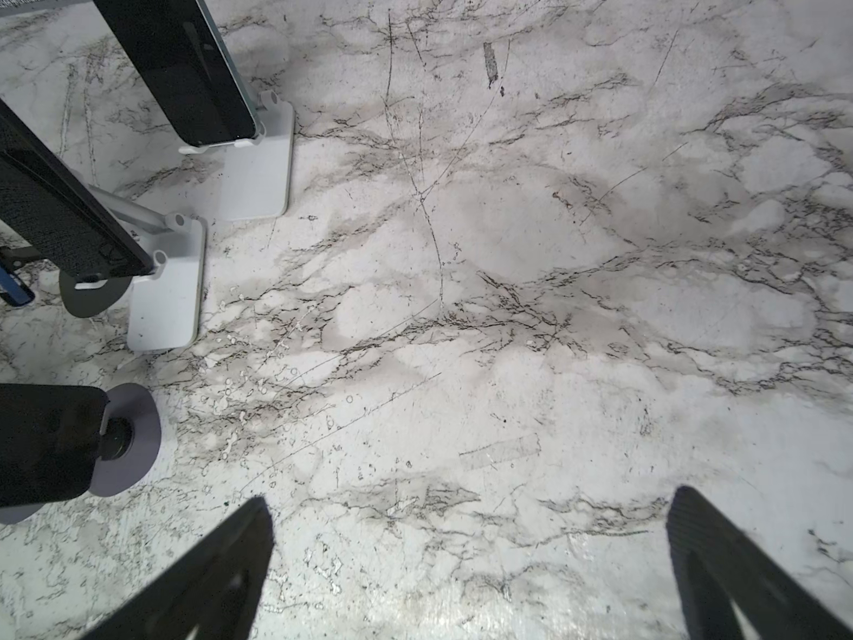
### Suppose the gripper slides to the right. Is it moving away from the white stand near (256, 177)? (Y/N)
Y

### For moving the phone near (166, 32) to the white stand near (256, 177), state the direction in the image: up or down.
Down

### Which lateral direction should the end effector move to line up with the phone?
Left

